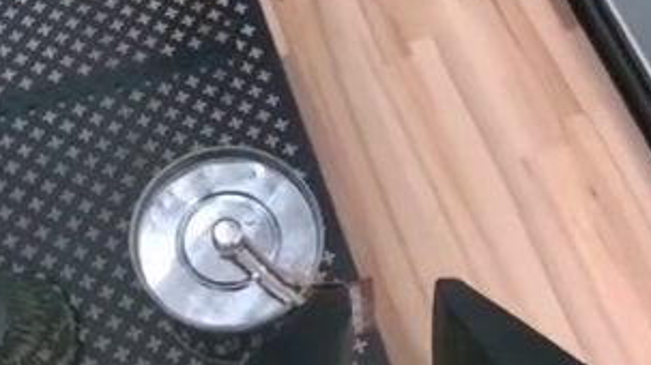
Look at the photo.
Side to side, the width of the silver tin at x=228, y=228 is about 7 cm.
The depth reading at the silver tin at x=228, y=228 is 27 cm.
